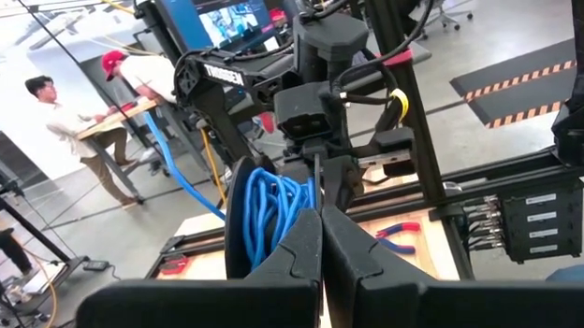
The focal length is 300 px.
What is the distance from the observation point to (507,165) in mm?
570

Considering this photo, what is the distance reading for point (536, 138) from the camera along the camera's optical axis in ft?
5.266

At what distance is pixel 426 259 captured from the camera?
1.664ft

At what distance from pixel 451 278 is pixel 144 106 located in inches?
108.15

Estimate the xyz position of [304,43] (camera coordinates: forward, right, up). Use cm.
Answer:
(33.0, 1.4, 13.1)

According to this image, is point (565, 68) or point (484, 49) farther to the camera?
point (484, 49)

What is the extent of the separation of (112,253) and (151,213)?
1.683ft

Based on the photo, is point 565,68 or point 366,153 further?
point 565,68

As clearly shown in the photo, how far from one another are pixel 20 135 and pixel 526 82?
595.3 cm

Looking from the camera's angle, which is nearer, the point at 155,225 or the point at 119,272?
the point at 119,272

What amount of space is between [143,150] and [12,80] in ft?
7.623

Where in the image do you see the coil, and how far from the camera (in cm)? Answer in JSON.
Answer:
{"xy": [270, 213], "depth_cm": 13.0}

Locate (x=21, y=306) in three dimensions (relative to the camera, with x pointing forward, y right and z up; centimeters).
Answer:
(230.2, -207.5, -109.0)

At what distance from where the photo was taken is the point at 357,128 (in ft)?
8.516

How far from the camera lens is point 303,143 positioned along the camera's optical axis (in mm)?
313

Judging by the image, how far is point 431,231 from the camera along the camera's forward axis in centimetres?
55.0

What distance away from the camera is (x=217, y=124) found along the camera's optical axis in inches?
23.61

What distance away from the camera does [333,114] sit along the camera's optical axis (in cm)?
29.6
